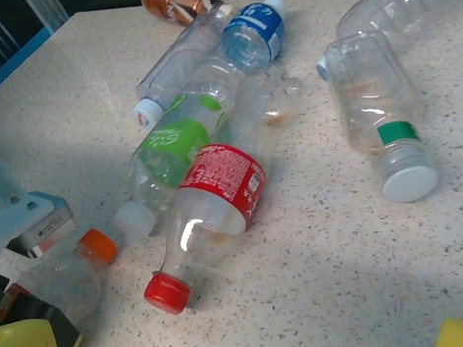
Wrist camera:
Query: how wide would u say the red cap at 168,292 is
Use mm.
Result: My estimate is 30 millimeters.
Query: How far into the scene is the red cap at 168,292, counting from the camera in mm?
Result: Somewhere near 258 millimeters.
